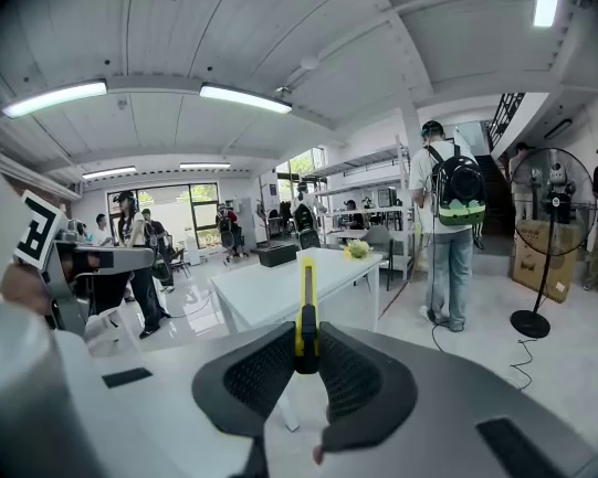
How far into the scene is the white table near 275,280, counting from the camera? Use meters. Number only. 0.73
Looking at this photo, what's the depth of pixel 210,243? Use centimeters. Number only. 551
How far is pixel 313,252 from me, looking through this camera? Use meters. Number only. 1.19
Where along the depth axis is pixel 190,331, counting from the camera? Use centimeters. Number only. 158
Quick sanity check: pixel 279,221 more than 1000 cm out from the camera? No
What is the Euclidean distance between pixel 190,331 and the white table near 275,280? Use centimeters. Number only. 166
